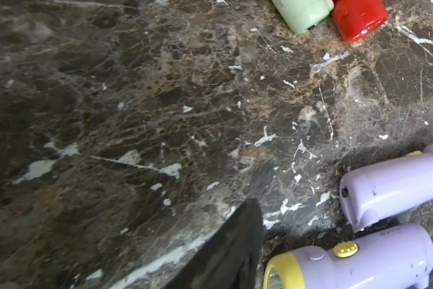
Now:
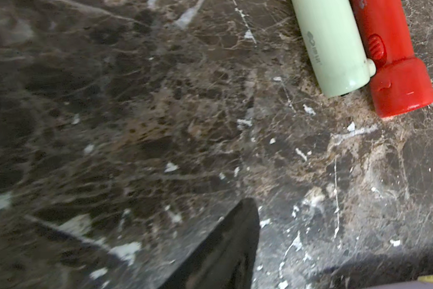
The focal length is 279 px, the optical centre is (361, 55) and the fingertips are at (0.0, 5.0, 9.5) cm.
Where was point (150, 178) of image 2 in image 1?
[174, 119]
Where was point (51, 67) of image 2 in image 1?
[72, 52]
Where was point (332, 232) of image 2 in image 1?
[328, 136]
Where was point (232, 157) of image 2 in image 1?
[233, 94]
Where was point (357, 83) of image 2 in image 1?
[318, 16]
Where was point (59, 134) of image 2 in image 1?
[96, 98]
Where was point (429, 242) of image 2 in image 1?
[413, 133]
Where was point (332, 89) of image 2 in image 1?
[298, 25]
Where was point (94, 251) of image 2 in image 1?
[148, 173]
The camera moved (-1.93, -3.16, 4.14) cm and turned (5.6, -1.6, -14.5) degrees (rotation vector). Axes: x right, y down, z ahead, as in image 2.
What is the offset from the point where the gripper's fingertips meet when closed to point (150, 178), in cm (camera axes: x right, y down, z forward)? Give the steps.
Same point in image 1: (174, 119)
Lens distortion: small
Without the rotation = (174, 119) rotated by (-5.6, 1.6, 14.5) degrees = (168, 98)
Disparity in y = 98 − 178 = -80 px
Pixels from centre = 98 − 55 = 43 px
Depth = (focal length × move down − pixels from centre × move ahead) ÷ disparity = (279 × (-3.16) − 43 × 4.14) ÷ (-80) = (-881.64 − 178.02) ÷ (-80) = -1059.66 ÷ (-80) = 13.2 cm
Right of the camera ≈ -10.0 cm
Down from the camera ≈ 5.5 cm
From the fingertips = (right, down, depth) − fingertips = (-10.0, 5.5, 13.2) − (0.0, 5.0, 9.5) = (-10.0, 0.5, 3.7) cm
Is that point where the fingertips would close? no
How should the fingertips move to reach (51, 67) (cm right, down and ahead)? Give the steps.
Same point in image 1: (72, 52)
Lens distortion: small
Without the rotation = (72, 52) rotated by (-5.6, 1.6, 14.5) degrees = (96, 10)
Disparity in y = 10 − 67 = -57 px
Pixels from centre = 10 − 55 = -45 px
Depth = (focal length × move down − pixels from centre × move ahead) ÷ disparity = (279 × (-3.16) − (-45) × 4.14) ÷ (-57) = (-881.64 − (-186.3)) ÷ (-57) = -695.34 ÷ (-57) = 12.2 cm
Right of the camera = (x − centre x) × depth ÷ focal length = (51 − 361) × 12.2 ÷ 279 = -13.6 cm
Down from the camera = (y − centre y) × depth ÷ focal length = (67 − 55) × 12.2 ÷ 279 = 0.5 cm
From the fingertips = (right, down, depth) − fingertips = (-13.6, 0.5, 12.2) − (0.0, 5.0, 9.5) = (-13.6, -4.5, 2.7) cm
Is that point where the fingertips would close? no
